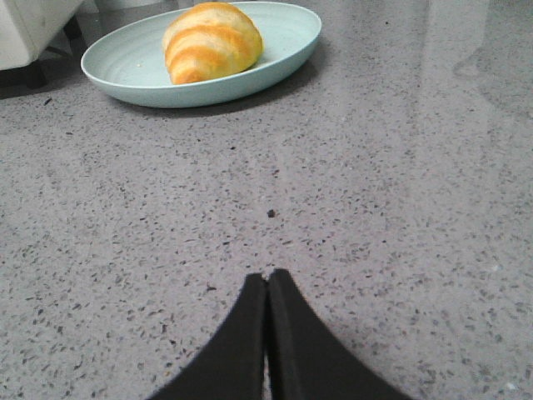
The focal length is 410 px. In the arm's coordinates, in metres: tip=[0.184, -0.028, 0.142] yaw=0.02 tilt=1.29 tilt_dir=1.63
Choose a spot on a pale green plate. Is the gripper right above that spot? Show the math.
Pale green plate: at (126, 71)
Going straight down, the gripper lands at: (288, 369)
Error right in the image ≈ -0.130 m
Error up in the image ≈ 0.293 m
Image right, in the arm's axes = (cos(yaw), sin(yaw)) = (cos(0.02), sin(0.02)) = (1.000, 0.020)
Image up, in the arm's axes = (-sin(yaw), cos(yaw)) = (-0.020, 1.000)
Move = error right × image right + error up × image up = -0.130 × (1.000, 0.020) + 0.293 × (-0.020, 1.000) = (-0.136, 0.290) m
New position = tip + move = (0.184, -0.028) + (-0.136, 0.290) = (0.048, 0.262) m
Distance to move = √((-0.136)² + 0.290²) = 0.320 m
Lined up (within 0.02 m)? 0.320 ≥ 0.02, so no
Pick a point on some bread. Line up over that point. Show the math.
Bread: at (211, 42)
Going straight down, the gripper lands at: (288, 369)
Error right in the image ≈ -0.039 m
Error up in the image ≈ 0.247 m
Image right, in the arm's axes = (cos(yaw), sin(yaw)) = (cos(0.02), sin(0.02)) = (1.000, 0.020)
Image up, in the arm's axes = (-sin(yaw), cos(yaw)) = (-0.020, 1.000)
Move = error right × image right + error up × image up = -0.039 × (1.000, 0.020) + 0.247 × (-0.020, 1.000) = (-0.044, 0.246) m
New position = tip + move = (0.184, -0.028) + (-0.044, 0.246) = (0.140, 0.218) m
Distance to move = √((-0.044)² + 0.246²) = 0.250 m
Lined up before moving (within 0.02 m)? 0.250 ≥ 0.02, so no
